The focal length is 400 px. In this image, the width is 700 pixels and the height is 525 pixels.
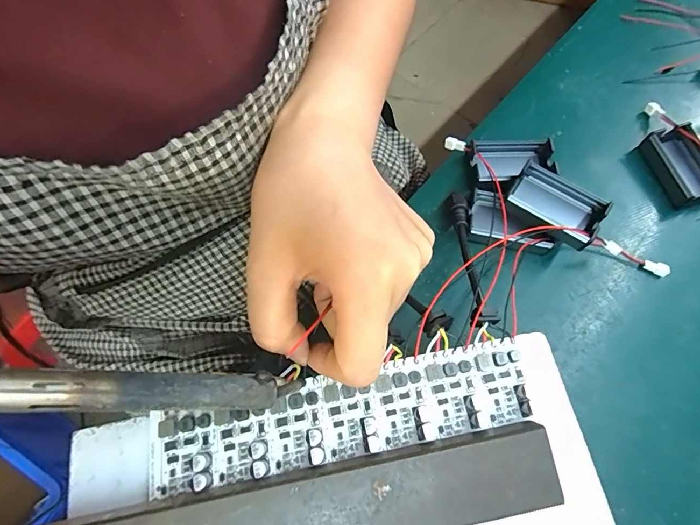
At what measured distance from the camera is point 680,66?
280 millimetres

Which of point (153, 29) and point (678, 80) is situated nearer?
point (153, 29)

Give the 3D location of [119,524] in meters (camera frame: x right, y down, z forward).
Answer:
(-0.085, 0.097, 0.150)

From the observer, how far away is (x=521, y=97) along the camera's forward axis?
281 mm

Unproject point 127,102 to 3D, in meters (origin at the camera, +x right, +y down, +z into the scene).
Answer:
(-0.084, -0.060, 0.154)

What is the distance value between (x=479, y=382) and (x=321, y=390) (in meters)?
0.07

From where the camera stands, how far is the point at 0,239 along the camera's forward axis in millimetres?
164

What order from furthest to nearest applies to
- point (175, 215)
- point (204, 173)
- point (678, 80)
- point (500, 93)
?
1. point (500, 93)
2. point (678, 80)
3. point (175, 215)
4. point (204, 173)

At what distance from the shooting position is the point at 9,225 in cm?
16.1

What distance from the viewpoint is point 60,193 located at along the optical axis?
0.16m

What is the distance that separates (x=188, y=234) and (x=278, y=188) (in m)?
0.08

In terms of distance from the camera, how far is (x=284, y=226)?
6.12 inches

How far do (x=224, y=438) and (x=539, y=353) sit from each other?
0.15m

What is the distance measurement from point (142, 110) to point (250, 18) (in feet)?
0.18

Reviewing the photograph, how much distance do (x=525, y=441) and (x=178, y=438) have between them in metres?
0.15

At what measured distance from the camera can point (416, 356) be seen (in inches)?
7.28

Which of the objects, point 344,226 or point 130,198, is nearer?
point 344,226

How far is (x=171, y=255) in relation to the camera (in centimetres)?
28.8

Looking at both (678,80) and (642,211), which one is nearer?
(642,211)

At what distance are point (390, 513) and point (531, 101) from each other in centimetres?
27.4

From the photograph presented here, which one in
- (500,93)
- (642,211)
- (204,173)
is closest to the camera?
(204,173)

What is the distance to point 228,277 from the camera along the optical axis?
30.2cm

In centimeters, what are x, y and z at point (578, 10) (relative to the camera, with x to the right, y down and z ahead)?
(69.0, -76.0, 116.1)
